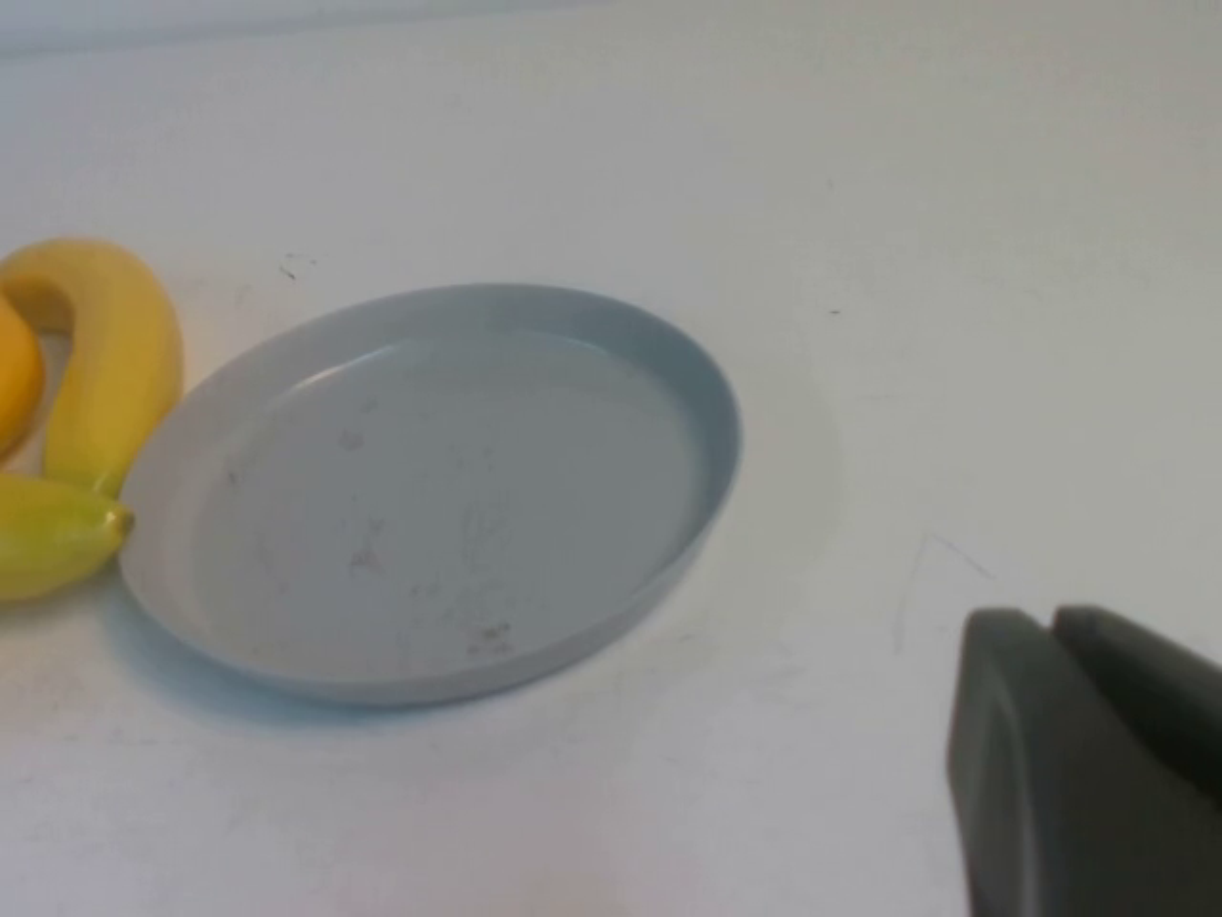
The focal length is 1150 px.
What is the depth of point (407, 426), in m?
0.392
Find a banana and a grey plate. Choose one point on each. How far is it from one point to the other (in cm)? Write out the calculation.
Banana: at (62, 530), depth ≈ 32.4 cm
Grey plate: at (426, 497), depth ≈ 36.2 cm
Difference in the image plane ≈ 9.5 cm
Depth difference = 36.2 - 32.4 = 3.8 cm
Distance = sqrt(difference in the image plane^2 + depth difference^2) = sqrt(9.5^2 + 3.8^2) = 10.2 cm
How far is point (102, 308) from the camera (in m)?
0.402
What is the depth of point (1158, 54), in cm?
57.5
